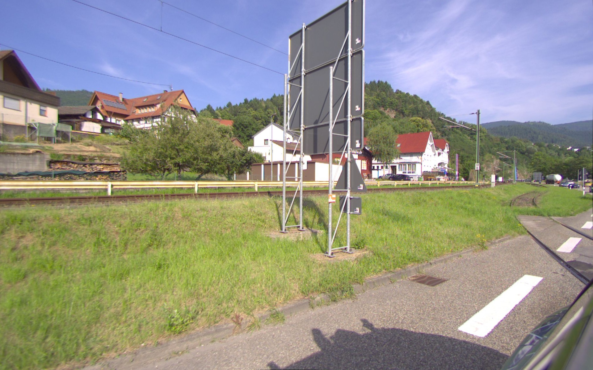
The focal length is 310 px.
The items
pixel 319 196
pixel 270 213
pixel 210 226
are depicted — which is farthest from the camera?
pixel 319 196

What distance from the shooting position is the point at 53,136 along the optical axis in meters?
33.4

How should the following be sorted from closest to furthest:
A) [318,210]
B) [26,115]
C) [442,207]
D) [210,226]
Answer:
[210,226]
[318,210]
[442,207]
[26,115]

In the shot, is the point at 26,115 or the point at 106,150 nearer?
the point at 106,150

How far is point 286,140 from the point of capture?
6660 mm

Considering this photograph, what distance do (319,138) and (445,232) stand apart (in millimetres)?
4034

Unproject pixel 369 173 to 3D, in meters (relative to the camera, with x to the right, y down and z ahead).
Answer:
(15.51, -1.60, 61.66)

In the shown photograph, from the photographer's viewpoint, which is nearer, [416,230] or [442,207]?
[416,230]

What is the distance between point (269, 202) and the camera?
8.22m

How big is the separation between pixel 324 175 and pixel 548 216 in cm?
2378

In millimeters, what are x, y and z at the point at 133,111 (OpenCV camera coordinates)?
(-34640, -14653, 66867)

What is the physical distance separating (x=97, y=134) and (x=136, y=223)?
4346 centimetres

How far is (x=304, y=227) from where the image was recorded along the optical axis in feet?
23.9

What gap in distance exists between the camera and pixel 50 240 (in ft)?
14.5

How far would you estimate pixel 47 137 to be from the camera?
3428 cm

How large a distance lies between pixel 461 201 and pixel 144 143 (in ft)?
72.2

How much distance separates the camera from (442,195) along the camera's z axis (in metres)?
16.4

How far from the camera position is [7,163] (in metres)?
25.9

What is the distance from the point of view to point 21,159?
2656 cm

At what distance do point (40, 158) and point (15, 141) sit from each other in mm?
5757

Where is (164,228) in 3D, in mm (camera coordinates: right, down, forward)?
(-2295, 822, 5501)

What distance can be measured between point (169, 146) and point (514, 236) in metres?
23.0
